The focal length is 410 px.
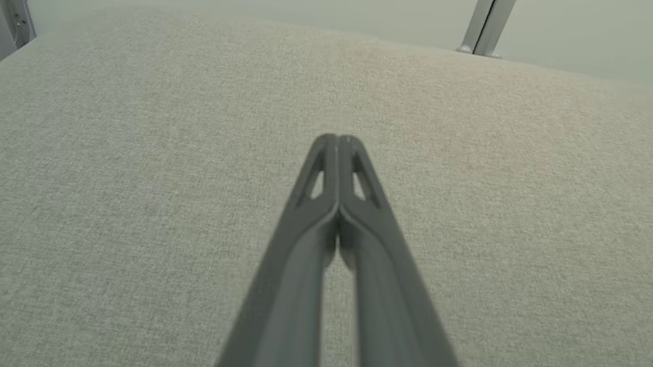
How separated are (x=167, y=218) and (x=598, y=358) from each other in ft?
0.847

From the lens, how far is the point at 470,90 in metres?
0.408

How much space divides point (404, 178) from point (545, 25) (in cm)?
72.3

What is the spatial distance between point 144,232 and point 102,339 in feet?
0.195

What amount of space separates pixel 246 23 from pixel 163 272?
13.34 inches

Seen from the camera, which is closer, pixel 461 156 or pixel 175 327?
pixel 175 327

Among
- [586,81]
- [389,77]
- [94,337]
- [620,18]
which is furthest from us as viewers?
[620,18]

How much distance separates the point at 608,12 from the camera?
2.531 ft

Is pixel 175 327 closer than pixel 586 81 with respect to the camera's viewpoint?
Yes

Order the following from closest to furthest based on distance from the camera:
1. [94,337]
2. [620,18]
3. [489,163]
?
[94,337] < [489,163] < [620,18]

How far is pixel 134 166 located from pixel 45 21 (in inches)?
32.63

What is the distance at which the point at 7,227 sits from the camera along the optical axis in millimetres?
228

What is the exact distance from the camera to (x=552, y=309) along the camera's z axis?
0.808 ft

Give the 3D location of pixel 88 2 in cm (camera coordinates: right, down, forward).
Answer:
(-51.1, -38.5, 80.4)

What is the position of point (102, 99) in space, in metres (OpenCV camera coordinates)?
(-0.181, -0.068, 0.316)

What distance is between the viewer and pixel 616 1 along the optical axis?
754 millimetres

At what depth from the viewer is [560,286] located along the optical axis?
25.7 cm

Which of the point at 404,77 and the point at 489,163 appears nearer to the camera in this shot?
the point at 489,163

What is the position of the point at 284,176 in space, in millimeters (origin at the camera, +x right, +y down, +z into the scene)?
(-29, -5, 279)

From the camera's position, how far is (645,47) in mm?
817

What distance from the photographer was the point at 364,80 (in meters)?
0.388

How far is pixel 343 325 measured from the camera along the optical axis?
221 mm

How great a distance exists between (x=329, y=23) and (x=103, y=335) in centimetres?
75.4
